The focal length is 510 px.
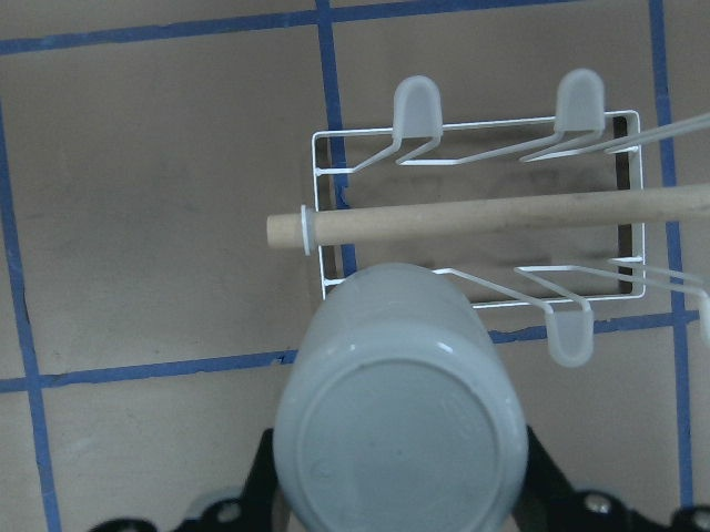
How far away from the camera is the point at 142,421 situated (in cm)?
37.6

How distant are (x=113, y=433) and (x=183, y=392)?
0.198 ft

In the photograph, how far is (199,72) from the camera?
1.177ft

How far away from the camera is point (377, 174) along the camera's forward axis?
0.367 metres

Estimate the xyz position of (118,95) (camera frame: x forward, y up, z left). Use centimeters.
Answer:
(35.9, 11.7, 17.0)

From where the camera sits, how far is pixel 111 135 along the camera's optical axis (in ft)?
1.184

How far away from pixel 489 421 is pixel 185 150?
1.009 ft

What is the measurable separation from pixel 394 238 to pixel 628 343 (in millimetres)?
266

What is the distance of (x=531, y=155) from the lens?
0.351 m

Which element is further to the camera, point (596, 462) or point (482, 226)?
point (596, 462)

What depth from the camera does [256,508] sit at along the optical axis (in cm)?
11.2

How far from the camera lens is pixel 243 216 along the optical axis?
1.204ft

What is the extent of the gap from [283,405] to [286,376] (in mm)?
254

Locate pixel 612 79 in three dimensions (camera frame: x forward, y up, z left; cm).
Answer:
(36.4, 13.1, -17.9)

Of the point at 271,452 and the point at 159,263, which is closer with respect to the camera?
the point at 271,452

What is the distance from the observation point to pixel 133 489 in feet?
1.246

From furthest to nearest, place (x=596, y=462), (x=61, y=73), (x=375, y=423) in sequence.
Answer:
1. (x=596, y=462)
2. (x=61, y=73)
3. (x=375, y=423)

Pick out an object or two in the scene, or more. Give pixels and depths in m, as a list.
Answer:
- cup [399, 421]: 0.125 m
